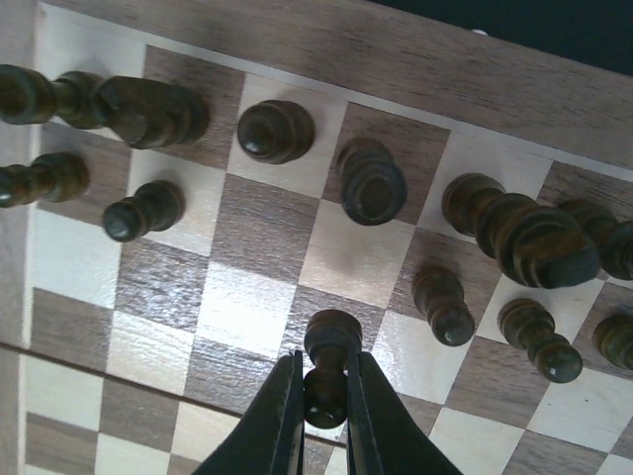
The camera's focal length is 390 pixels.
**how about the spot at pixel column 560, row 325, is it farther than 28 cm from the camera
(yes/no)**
No

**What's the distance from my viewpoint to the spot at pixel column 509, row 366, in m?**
0.130 m

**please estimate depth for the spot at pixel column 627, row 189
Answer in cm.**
11.0 cm

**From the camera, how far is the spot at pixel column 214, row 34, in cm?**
10.9 cm

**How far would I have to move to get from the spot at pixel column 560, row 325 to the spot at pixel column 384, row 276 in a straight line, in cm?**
5.9 cm

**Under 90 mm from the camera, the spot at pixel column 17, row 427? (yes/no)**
No

